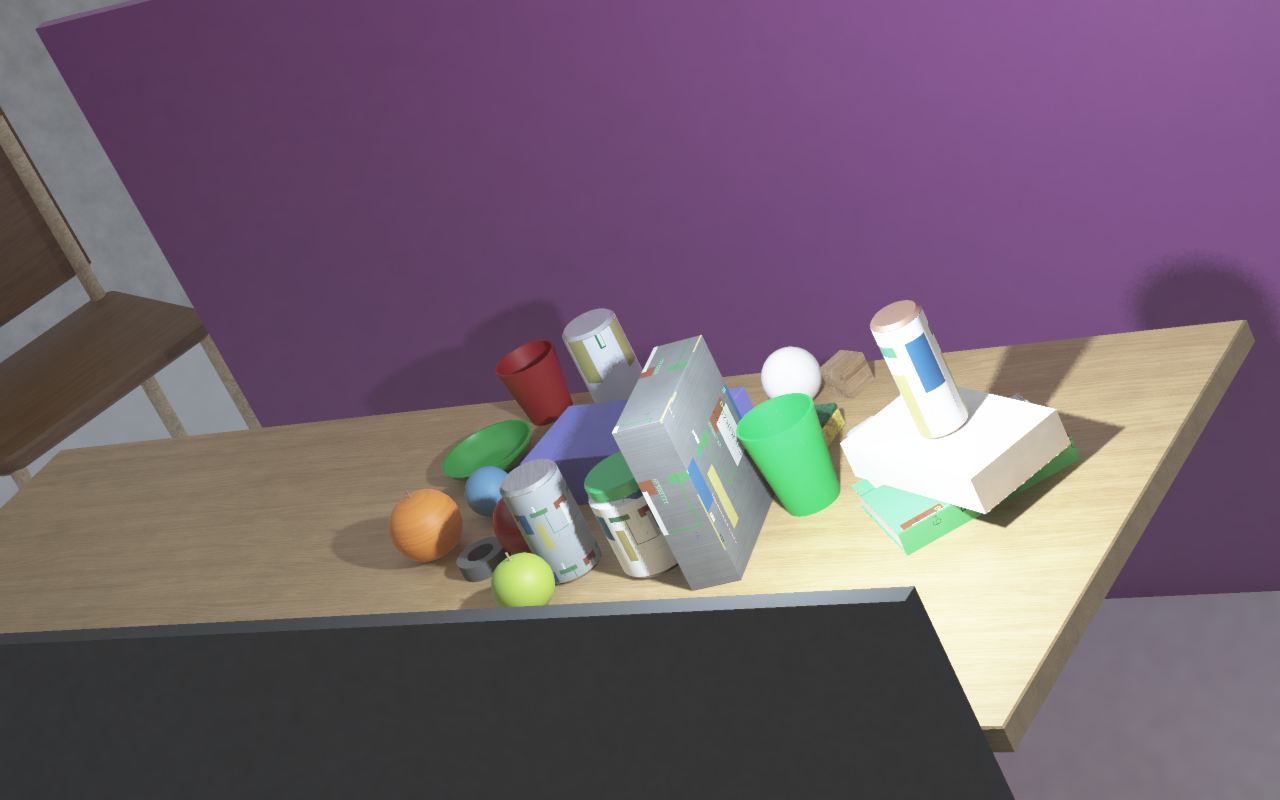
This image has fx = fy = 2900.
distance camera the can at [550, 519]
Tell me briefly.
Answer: Around 9.9 feet.
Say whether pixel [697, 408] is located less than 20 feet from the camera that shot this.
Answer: Yes
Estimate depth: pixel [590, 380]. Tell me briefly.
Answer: Estimated at 10.9 feet.
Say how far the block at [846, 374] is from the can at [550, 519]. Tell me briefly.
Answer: I'd say 1.2 feet.
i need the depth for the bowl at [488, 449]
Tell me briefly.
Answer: Close to 11.2 feet.
